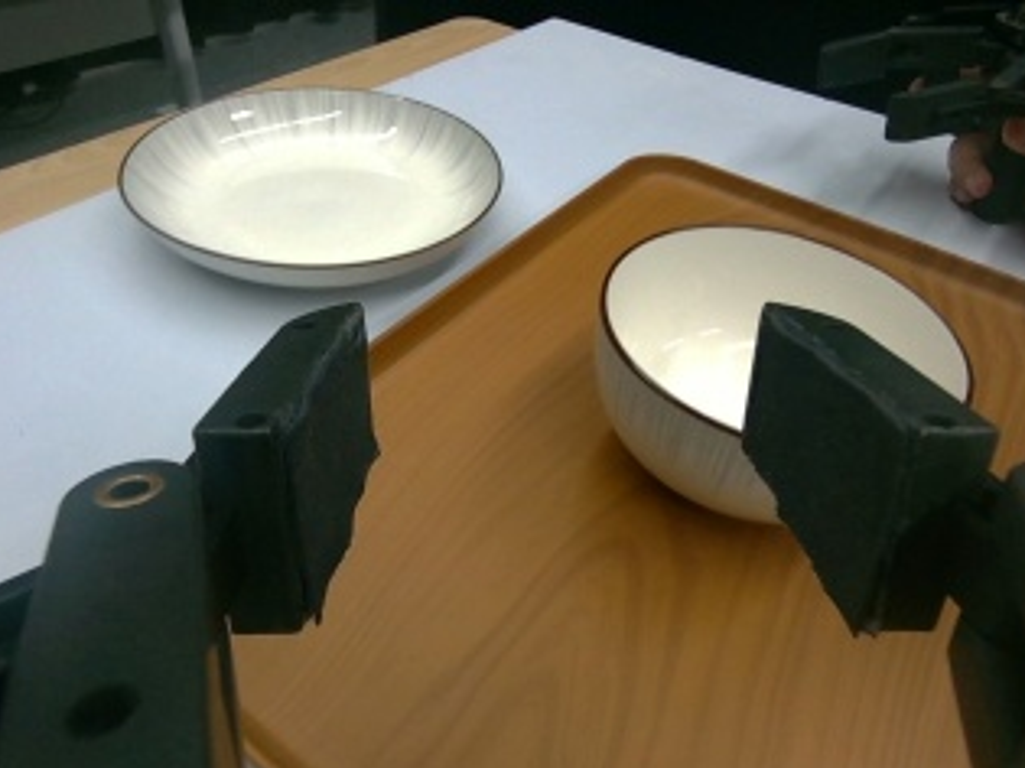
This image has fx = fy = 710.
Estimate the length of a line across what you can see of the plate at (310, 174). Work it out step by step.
True span ~ 17.4 cm
Opposite edges: (122, 188), (499, 188)
Span in the image = 499 - 122 = 377 px
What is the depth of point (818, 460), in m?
0.089
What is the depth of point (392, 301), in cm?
32.5
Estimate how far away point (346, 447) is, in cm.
9.4
